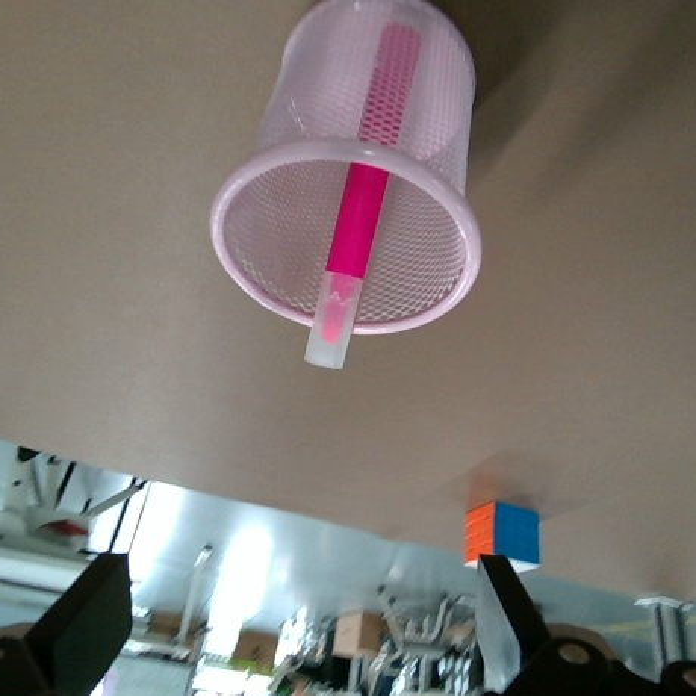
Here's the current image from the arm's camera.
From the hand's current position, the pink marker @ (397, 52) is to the right.
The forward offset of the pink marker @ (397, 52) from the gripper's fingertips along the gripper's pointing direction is 2.5 centimeters.
